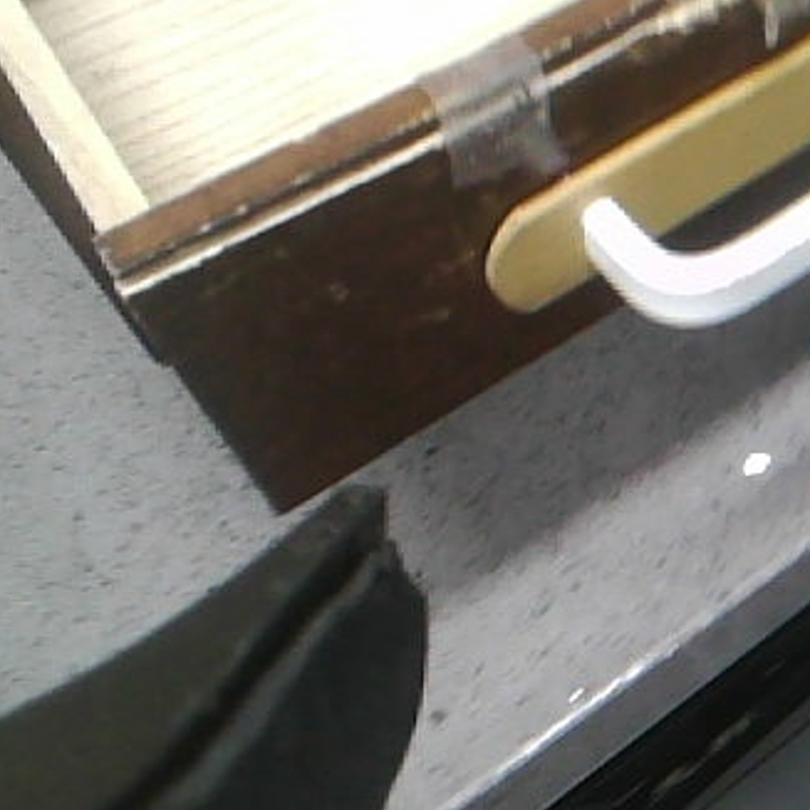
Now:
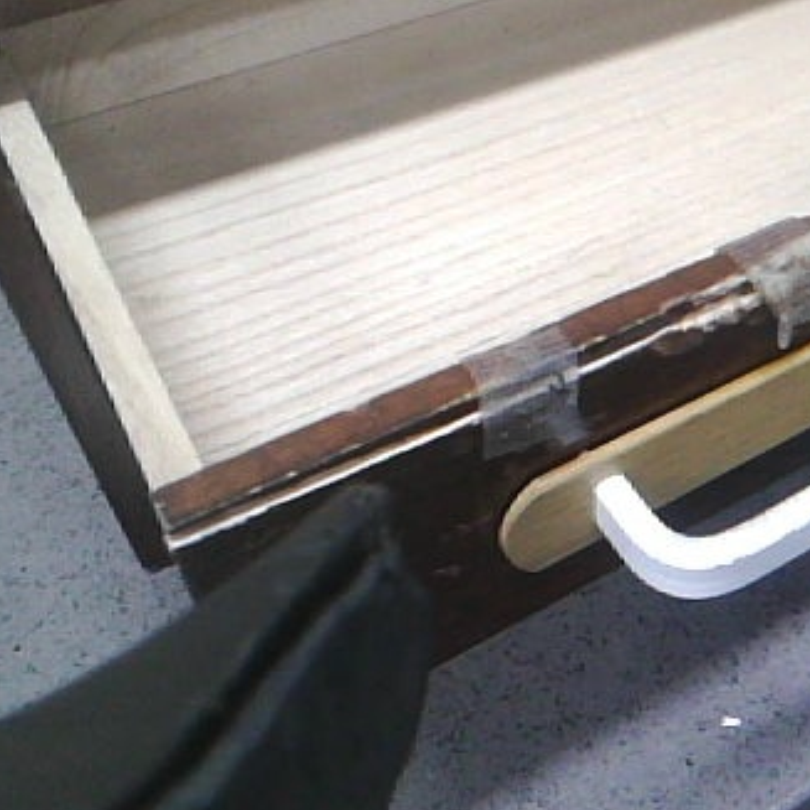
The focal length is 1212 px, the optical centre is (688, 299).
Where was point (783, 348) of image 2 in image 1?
[772, 47]
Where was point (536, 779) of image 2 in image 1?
[565, 531]
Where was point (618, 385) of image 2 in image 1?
[593, 99]
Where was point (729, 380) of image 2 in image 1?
[715, 88]
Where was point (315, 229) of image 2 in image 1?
out of view
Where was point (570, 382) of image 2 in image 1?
[538, 96]
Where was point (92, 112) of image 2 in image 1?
out of view
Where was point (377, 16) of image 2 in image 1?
out of view
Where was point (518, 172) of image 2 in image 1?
out of view
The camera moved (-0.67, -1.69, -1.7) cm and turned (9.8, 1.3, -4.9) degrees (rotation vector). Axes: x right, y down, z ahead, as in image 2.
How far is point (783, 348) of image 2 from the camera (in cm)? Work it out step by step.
In image 1: (772, 47)
Lens distortion: small
Without the rotation = (772, 47) rotated by (-9.8, -1.3, 4.9) degrees = (755, 264)
Disparity in y = 264 − 348 = -84 px
Pixels from centre = 264 − 299 = -35 px
Depth = (focal length × move down − pixels from centre × move ahead) / disparity = (1212 × (-1.69) − (-35) × (-1.7)) / (-84) = (-2048.28 − 59.5) / (-84) = -2107.78 / (-84) = 25.1 cm
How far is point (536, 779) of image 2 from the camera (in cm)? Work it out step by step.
In image 1: (565, 531)
Lens distortion: small
Without the rotation = (565, 531) rotated by (-9.8, -1.3, 4.9) degrees = (501, 743)
Disparity in y = 743 − 779 = -36 px
Pixels from centre = 743 − 299 = 444 px
Depth = (focal length × move down − pixels from centre × move ahead) / disparity = (1212 × (-1.69) − 444 × (-1.7)) / (-36) = (-2048.28 − (-754.8)) / (-36) = -1293.48 / (-36) = 35.9 cm
